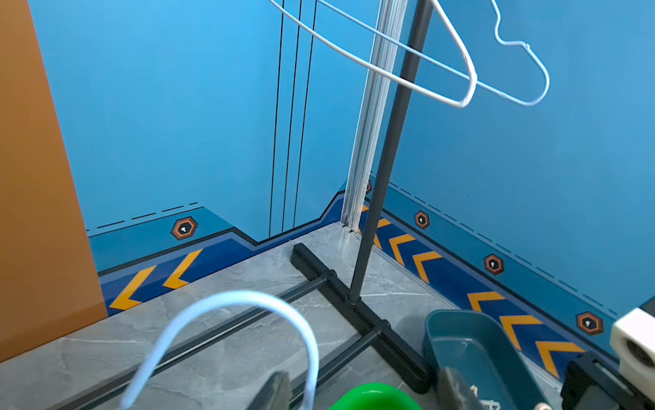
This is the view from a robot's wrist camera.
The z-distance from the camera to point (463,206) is 70 centimeters.
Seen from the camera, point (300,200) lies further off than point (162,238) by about 21 centimeters.
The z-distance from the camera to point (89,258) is 54 centimeters.
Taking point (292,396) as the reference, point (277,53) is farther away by 51 centimeters.
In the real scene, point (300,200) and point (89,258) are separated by 42 centimeters, point to point.
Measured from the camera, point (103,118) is 47 centimeters away.
